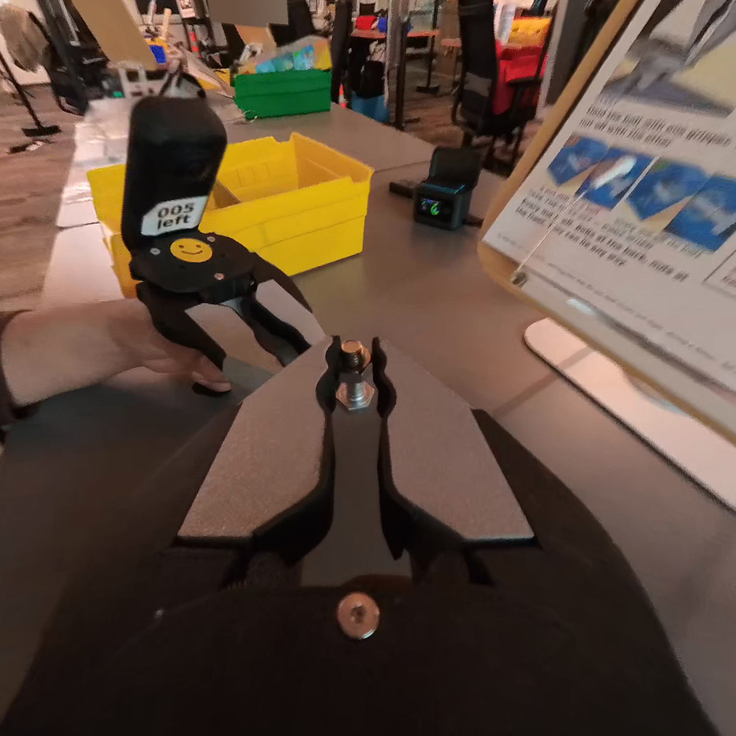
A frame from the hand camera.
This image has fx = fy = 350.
Between the silver bolt at pixel (355,384) and the point at (504,47), the one that lies farther from the camera is the point at (504,47).
In the depth comparison of the green bin at pixel (282,89) and the yellow bin at pixel (291,207), the closer one is the yellow bin.
The photo places the point at (686,509) at a depth of 0.243 meters.
The range from the camera to the point at (525,492) is 0.074 meters.
The camera sees the point at (15,92) at a depth of 4.647 meters.
